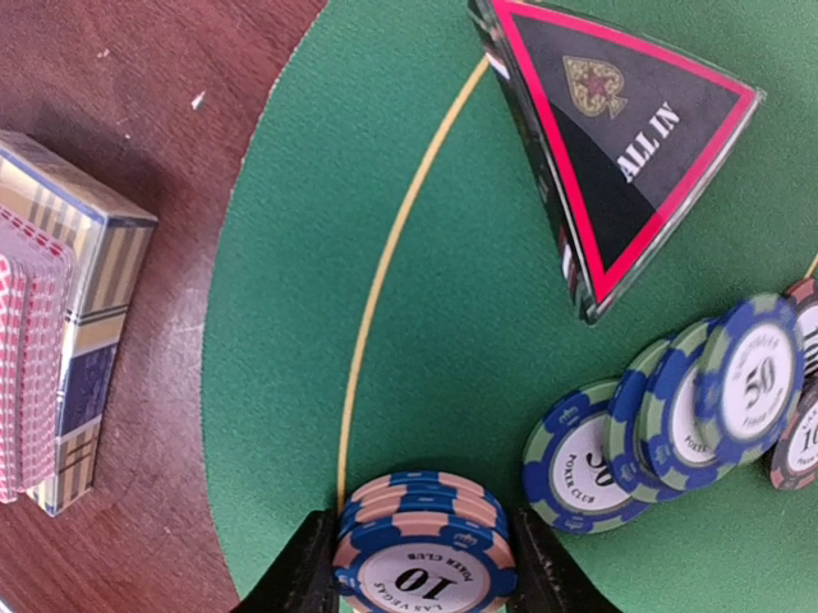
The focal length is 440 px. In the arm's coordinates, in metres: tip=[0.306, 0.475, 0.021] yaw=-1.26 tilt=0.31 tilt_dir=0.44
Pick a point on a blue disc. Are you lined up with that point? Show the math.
Blue disc: pixel (750, 367)
Where the gripper would land: (422, 535)
Error right in the image ≈ 0.073 m
Error up in the image ≈ 0.040 m
Image right, in the arm's axes = (cos(yaw), sin(yaw)) = (cos(-1.26), sin(-1.26)) = (0.306, -0.952)
Image up, in the arm's axes = (-sin(yaw), cos(yaw)) = (0.952, 0.306)
Move = error right × image right + error up × image up = 0.073 × (0.306, -0.952) + 0.040 × (0.952, 0.306) = (0.060, -0.057) m
Target = tip + move = (0.306, 0.475) + (0.060, -0.057) = (0.366, 0.418) m
Distance to move = √(0.060² + (-0.057)²) = 0.083 m
Lined up (within 0.02 m)? 0.083 ≥ 0.02, so no
